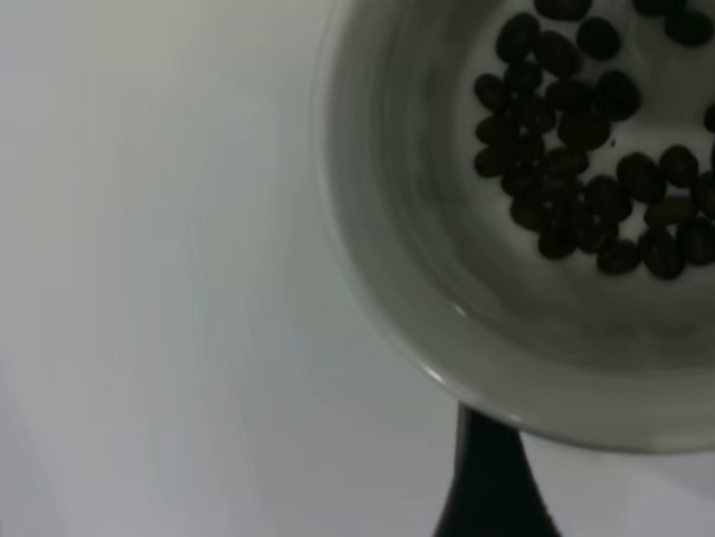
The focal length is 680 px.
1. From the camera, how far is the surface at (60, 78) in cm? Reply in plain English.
Approximately 21.9 cm.
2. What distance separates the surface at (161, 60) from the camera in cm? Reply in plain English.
Somewhere near 20.1 cm.
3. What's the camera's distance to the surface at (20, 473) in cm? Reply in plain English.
Around 28.9 cm.
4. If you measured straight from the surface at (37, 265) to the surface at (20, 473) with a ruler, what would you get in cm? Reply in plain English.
9.9 cm
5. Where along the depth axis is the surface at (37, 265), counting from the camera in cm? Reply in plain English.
24.9 cm.
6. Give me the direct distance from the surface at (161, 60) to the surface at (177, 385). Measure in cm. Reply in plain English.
About 10.6 cm apart.
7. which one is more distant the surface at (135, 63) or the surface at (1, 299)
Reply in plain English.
Probably the surface at (1, 299).
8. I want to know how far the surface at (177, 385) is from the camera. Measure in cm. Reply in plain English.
That's 23.6 cm.
